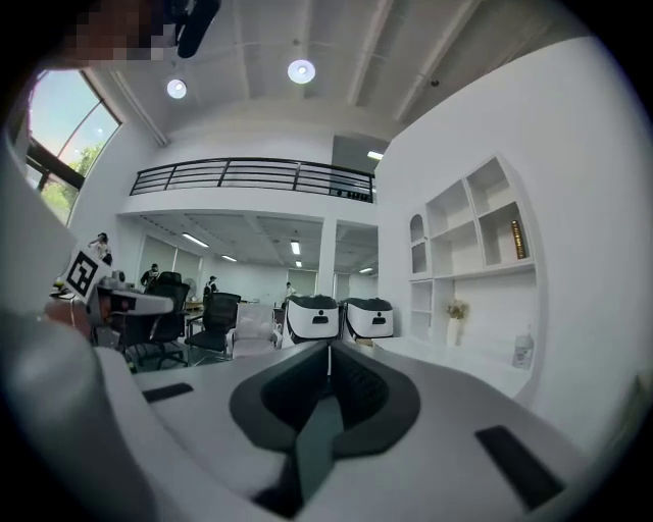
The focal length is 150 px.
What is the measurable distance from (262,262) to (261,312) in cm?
535.5

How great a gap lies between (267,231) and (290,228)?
0.712m

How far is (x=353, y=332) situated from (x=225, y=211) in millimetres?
2857

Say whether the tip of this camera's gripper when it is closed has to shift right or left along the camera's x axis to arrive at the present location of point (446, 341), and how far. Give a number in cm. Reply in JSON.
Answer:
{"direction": "right", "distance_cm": 91.0}

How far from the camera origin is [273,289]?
6685mm

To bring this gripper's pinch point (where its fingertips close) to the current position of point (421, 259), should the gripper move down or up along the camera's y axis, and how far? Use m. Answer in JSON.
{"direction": "up", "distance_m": 0.099}

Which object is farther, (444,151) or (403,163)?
(403,163)

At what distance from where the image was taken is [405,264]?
182.0 cm

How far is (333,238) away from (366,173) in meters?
1.867

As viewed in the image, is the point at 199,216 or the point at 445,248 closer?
the point at 445,248

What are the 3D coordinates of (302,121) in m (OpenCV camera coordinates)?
(-0.690, -3.723, 3.141)

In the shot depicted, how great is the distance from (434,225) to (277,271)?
6.633 metres

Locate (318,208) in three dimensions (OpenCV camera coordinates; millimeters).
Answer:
(-177, -976, 2579)

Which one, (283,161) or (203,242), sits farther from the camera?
(203,242)

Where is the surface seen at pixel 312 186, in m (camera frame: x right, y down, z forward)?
(-0.323, -1.556, 2.845)

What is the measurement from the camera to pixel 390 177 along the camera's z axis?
233.0 cm

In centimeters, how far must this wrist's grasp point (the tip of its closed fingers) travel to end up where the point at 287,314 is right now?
167.7

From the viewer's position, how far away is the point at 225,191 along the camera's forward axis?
7.727ft

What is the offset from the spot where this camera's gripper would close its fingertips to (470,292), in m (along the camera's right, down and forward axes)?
(1.082, 0.153, 0.816)

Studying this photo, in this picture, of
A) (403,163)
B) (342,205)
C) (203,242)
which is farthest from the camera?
(203,242)

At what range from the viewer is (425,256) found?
3.785 ft

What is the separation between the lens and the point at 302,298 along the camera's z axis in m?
1.576

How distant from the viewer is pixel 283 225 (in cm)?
353.5

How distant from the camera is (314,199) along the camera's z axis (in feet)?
8.500

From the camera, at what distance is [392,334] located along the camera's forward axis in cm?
164.1

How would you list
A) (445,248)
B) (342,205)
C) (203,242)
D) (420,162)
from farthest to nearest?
(203,242) → (342,205) → (420,162) → (445,248)

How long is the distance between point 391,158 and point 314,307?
2709 mm
